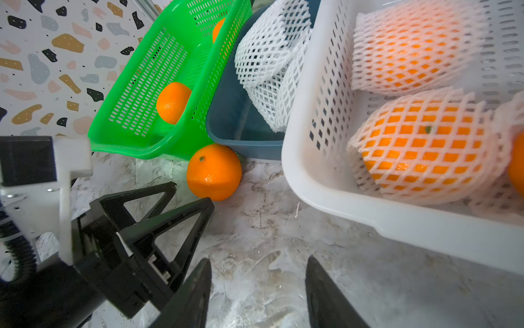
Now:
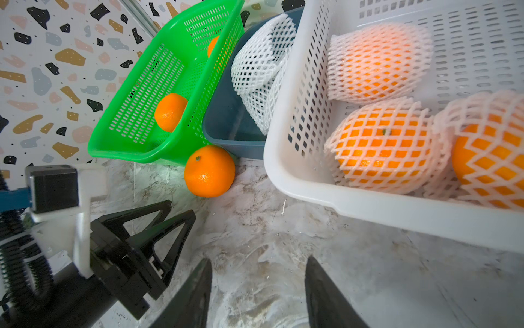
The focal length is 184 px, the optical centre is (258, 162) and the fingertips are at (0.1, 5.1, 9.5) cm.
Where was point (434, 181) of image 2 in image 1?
[484, 188]
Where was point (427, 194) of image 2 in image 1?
[474, 203]
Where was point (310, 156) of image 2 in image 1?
[331, 155]
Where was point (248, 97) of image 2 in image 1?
[255, 90]
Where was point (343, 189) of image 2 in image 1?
[378, 201]
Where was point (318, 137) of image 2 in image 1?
[340, 133]
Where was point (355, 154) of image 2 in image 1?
[390, 156]
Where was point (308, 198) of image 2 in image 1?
[337, 212]
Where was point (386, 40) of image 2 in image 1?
[427, 17]
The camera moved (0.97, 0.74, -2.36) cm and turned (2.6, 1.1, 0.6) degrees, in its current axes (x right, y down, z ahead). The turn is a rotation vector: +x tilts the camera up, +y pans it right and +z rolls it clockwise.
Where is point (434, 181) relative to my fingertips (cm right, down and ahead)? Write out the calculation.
Match in image 1: (484, 188)
Lens distortion: small
Without the rotation = (484, 188) rotated by (-2.6, -1.1, -0.6) degrees = (477, 194)
Disparity in x = 477 - 434 = 43 px
Pixels from centre = 477 - 258 = 219 px
Depth = (focal length × move right - pixels from centre × move ahead) / disparity = (184 × 0.97 - 219 × (-2.36)) / 43 = (178.48 - (-516.84)) / 43 = 695.32 / 43 = 16.2 cm
Right of the camera ≈ 15.6 cm
Down from the camera ≈ 1.5 cm
Offset = (right, down, depth) - fingertips = (15.6, 1.5, 16.2) - (0.1, 5.1, 9.5) = (15.5, -3.6, 6.7) cm
Would closing now pinch that exact spot? no
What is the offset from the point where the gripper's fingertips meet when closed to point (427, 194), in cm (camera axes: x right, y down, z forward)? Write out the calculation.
Match in image 1: (474, 203)
Lens distortion: small
Without the rotation = (474, 203) rotated by (-2.6, -1.1, -0.6) degrees = (468, 209)
Disparity in x = 468 - 427 = 41 px
Pixels from centre = 468 - 258 = 210 px
Depth = (focal length × move right - pixels from centre × move ahead) / disparity = (184 × 0.97 - 210 × (-2.36)) / 41 = (178.48 - (-495.6)) / 41 = 674.08 / 41 = 16.4 cm
Right of the camera ≈ 15.2 cm
Down from the camera ≈ 2.6 cm
Offset = (right, down, depth) - fingertips = (15.2, 2.6, 16.4) - (0.1, 5.1, 9.5) = (15.1, -2.5, 6.9) cm
Would closing now pinch that exact spot? no
